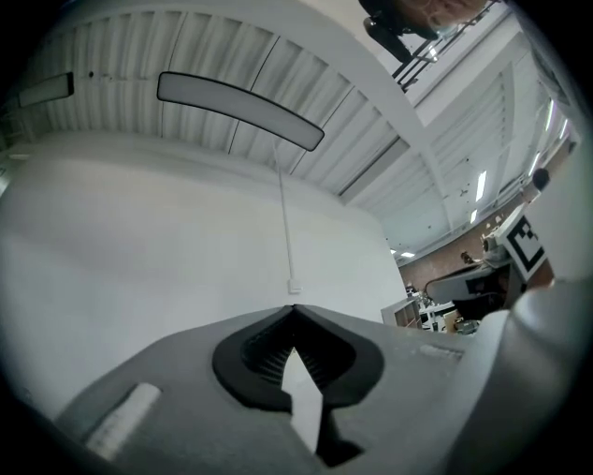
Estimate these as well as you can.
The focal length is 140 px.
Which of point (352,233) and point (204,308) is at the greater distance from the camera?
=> point (352,233)
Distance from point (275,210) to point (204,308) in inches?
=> roughly 34.2 in
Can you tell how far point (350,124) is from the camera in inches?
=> roughly 44.5 in
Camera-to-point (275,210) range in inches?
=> roughly 45.8 in
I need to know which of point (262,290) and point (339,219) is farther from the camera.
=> point (339,219)
